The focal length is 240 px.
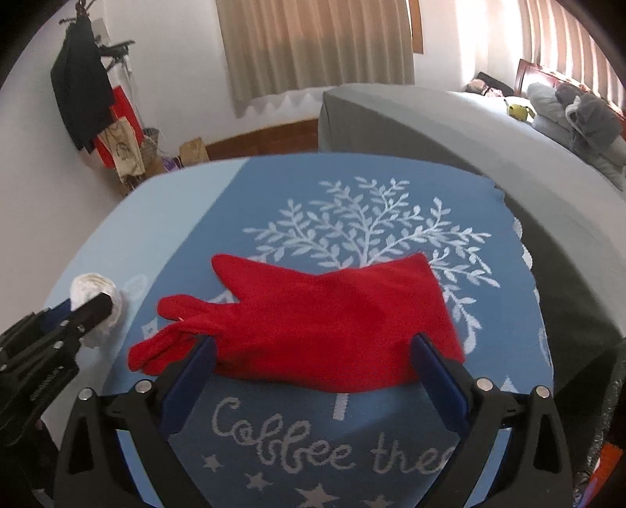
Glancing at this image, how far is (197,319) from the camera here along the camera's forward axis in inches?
4.90

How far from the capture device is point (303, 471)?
0.271 ft

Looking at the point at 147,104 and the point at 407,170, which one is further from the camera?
the point at 147,104

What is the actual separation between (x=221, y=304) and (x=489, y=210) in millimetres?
253

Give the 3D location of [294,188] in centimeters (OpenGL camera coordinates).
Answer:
(-2.0, 8.0, -24.1)

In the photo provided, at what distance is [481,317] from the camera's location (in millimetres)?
122

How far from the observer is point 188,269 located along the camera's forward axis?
0.600ft

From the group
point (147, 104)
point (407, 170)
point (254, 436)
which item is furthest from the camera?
point (147, 104)

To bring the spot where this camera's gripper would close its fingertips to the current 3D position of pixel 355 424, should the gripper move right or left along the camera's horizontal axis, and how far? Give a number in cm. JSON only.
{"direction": "right", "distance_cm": 1.9}

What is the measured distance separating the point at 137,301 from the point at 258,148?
1974mm

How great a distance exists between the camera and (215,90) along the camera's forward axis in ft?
4.48

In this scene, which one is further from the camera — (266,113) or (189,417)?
(266,113)

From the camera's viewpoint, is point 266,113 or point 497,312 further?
point 266,113

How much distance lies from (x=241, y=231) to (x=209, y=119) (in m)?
1.93

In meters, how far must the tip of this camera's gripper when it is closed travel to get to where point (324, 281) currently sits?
0.03

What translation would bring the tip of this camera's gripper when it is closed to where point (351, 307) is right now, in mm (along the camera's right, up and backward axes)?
(20, 13, -3)

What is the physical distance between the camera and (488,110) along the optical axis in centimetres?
81.8

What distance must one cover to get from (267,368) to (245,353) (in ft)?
0.05

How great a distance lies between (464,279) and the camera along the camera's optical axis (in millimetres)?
144

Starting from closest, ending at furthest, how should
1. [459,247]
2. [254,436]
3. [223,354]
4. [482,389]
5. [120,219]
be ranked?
1. [482,389]
2. [254,436]
3. [223,354]
4. [459,247]
5. [120,219]

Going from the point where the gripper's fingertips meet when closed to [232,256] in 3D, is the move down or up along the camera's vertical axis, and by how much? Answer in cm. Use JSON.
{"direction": "up", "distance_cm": 4.4}

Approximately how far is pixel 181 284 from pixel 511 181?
1.852ft

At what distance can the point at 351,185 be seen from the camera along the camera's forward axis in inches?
9.17

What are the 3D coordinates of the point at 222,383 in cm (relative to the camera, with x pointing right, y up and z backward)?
(-5.2, -6.7, -11.7)

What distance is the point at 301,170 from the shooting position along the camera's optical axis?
0.27 m

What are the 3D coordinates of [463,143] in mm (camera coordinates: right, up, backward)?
(376, 309, -461)

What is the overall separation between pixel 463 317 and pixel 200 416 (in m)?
0.17
